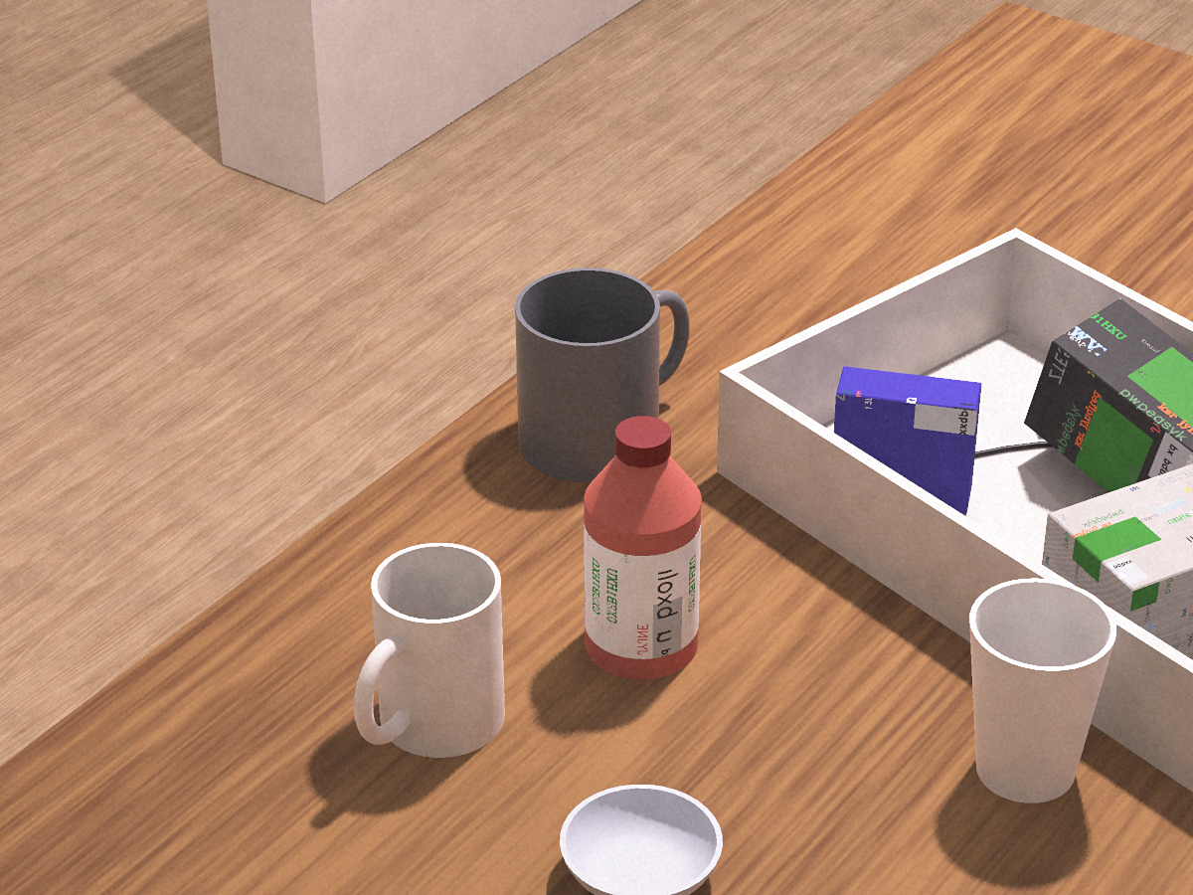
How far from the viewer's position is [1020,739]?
1396 mm

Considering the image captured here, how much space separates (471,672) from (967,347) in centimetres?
49.9

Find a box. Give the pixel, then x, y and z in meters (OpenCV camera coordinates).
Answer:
[914, 427], at (0.188, -0.012, 1.594)

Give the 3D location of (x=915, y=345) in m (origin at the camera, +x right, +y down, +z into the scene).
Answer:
(0.205, -0.065, 1.734)

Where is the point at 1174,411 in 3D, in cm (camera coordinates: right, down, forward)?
(33.8, -2.1, 157.8)

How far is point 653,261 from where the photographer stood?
3193 millimetres

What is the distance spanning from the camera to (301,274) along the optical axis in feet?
10.403

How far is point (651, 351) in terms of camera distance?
5.359 ft

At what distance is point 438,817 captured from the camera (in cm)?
142.0

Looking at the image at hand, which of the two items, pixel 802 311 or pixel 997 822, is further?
pixel 802 311

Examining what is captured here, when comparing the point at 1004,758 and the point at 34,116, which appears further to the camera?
the point at 34,116

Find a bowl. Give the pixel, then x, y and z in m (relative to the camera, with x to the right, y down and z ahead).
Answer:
(640, 841), at (0.023, 0.204, 1.399)

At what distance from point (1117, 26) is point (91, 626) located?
176.4 centimetres

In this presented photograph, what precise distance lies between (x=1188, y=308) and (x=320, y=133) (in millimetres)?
1624

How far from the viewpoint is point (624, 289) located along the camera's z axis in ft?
5.487

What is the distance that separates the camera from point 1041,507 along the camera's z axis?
163.4 centimetres

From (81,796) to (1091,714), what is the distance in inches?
21.03

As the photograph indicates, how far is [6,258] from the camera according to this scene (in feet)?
10.512

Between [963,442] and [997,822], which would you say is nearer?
[997,822]
